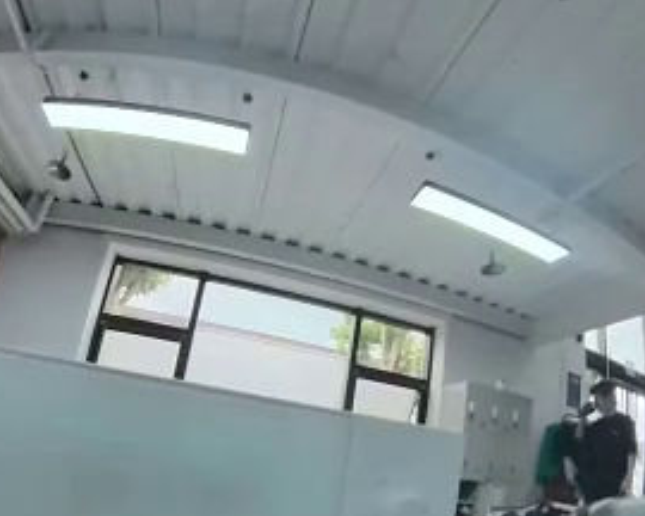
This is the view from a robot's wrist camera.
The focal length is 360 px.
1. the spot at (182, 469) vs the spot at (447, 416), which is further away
spot at (447, 416)
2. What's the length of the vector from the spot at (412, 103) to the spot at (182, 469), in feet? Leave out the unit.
7.1
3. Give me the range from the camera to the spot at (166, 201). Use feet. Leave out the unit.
10.2
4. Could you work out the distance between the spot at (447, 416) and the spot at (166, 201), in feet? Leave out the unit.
10.7
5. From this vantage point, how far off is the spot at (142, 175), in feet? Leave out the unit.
9.3
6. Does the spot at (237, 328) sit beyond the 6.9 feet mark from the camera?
yep
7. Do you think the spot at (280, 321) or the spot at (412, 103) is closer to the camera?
spot at (412, 103)
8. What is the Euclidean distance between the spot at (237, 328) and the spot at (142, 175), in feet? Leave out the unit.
5.2
